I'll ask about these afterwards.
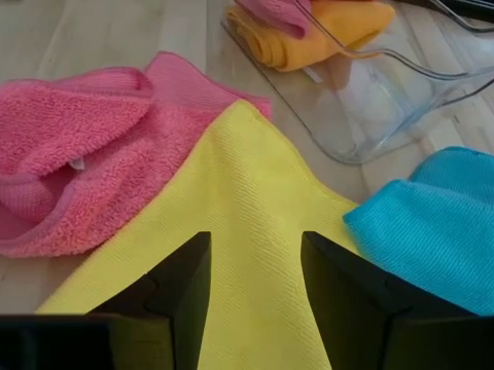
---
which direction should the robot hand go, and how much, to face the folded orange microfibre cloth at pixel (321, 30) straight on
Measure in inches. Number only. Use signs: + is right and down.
3, -3
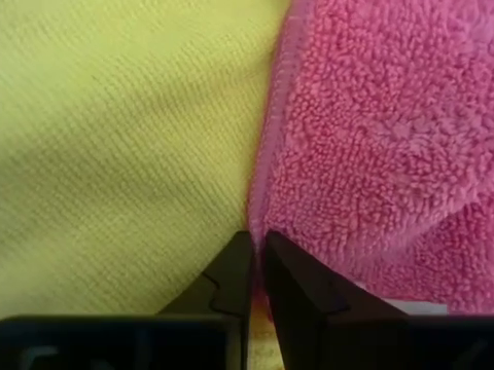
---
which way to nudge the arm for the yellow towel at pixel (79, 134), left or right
left
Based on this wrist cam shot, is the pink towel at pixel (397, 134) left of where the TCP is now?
No.
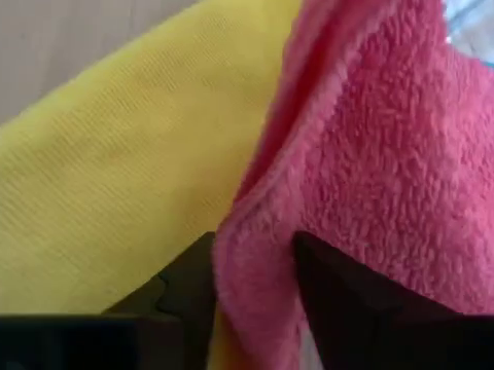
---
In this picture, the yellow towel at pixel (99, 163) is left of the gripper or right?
left
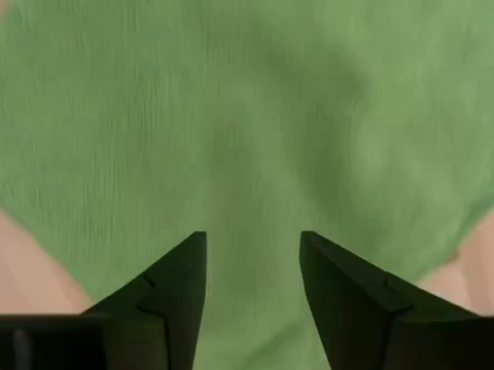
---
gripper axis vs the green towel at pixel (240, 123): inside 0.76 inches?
No.
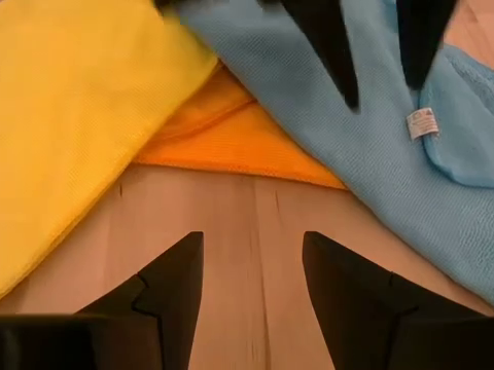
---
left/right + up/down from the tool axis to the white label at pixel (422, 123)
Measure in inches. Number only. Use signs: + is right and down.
5, -1
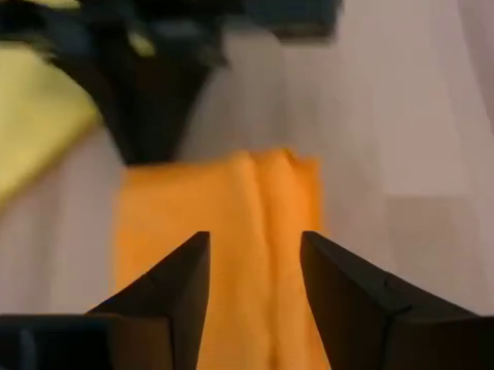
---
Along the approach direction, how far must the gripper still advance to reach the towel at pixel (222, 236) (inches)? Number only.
2
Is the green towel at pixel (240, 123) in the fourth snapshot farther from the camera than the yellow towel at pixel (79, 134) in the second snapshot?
Yes.
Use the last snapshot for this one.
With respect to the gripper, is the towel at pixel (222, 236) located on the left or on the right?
left
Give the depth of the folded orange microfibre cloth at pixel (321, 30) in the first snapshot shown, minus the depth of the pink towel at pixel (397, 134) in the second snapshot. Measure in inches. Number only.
9
